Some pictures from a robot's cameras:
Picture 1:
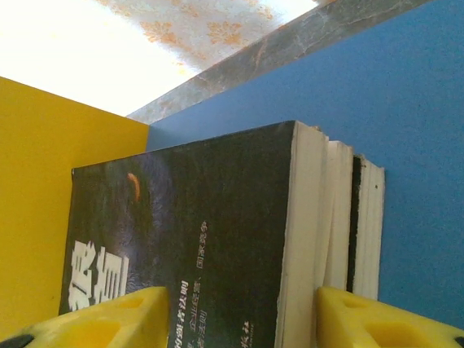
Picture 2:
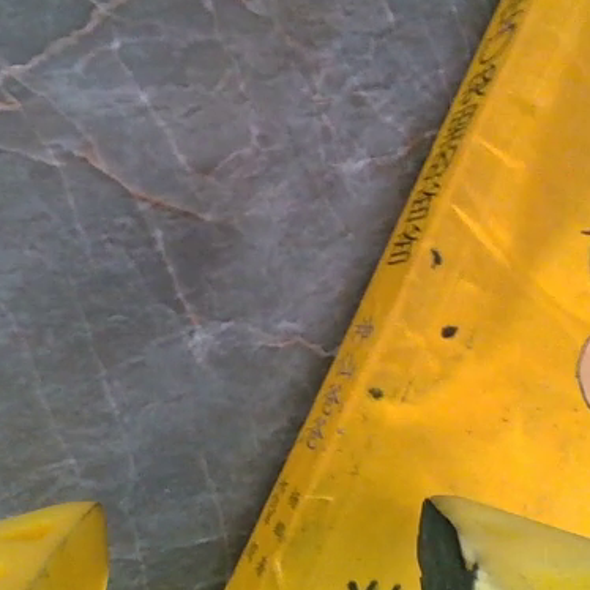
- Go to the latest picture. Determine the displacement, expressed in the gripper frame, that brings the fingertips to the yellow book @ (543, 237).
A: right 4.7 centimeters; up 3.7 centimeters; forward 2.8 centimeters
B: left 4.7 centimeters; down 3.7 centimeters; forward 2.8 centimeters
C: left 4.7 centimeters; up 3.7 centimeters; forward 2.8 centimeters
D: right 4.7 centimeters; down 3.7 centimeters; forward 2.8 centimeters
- A: right 4.7 centimeters; up 3.7 centimeters; forward 2.8 centimeters
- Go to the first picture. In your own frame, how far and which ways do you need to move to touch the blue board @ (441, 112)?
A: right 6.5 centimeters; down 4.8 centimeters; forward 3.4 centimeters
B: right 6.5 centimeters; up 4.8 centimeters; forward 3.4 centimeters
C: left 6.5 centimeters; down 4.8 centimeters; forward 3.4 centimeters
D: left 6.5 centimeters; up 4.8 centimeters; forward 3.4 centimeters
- B: right 6.5 centimeters; up 4.8 centimeters; forward 3.4 centimeters
